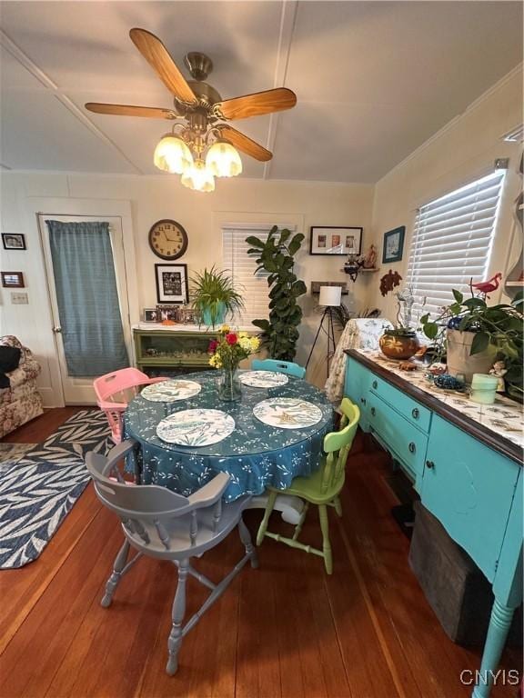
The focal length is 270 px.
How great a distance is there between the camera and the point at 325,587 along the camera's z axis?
1.35 meters

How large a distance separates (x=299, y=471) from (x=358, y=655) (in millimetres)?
730

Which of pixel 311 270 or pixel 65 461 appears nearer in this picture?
pixel 65 461

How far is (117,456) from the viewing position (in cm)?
120

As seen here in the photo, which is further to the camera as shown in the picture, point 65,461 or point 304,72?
point 65,461

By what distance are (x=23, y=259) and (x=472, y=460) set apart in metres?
4.10

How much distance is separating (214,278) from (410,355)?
81.3 inches

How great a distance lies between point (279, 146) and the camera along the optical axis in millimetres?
2162

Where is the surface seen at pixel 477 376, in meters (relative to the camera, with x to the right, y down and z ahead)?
(0.91, 0.12, 1.15)

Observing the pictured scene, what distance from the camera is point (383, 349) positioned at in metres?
1.81

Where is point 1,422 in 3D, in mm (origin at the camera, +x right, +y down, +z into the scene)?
(-2413, 678, 2506)

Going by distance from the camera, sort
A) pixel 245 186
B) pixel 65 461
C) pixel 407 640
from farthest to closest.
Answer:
pixel 245 186 > pixel 65 461 > pixel 407 640

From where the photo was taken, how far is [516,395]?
1.16m

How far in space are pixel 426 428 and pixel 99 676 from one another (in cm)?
163

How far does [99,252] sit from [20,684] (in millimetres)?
3144

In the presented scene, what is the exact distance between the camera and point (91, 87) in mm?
1542

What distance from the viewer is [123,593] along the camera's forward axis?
1.30 m

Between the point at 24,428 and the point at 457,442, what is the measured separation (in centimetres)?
364

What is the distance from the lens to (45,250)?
9.60 ft

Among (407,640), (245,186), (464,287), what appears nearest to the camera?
(407,640)

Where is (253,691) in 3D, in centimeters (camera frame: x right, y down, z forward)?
(-3, 125, 99)

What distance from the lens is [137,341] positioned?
9.58ft

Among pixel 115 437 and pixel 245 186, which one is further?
pixel 245 186
